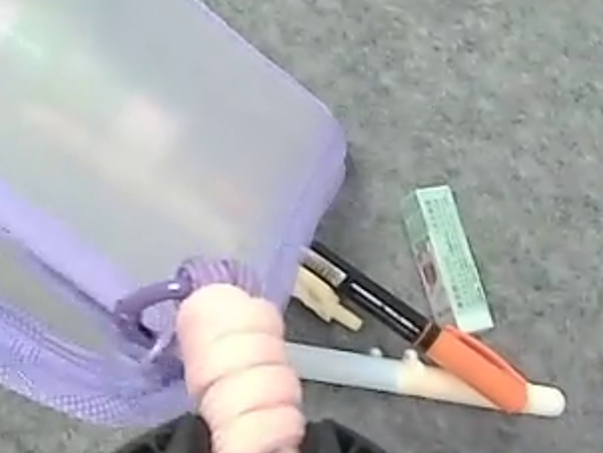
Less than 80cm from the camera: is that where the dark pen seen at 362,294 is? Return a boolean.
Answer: True
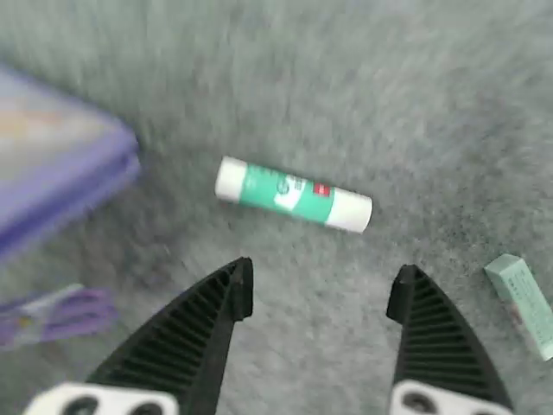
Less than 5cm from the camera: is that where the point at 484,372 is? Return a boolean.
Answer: False
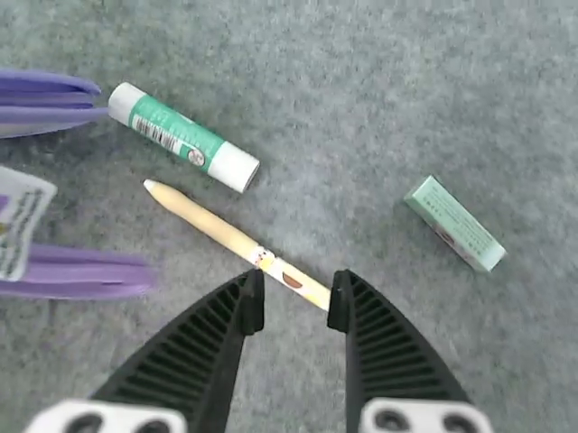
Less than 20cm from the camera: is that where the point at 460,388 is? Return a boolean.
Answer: True
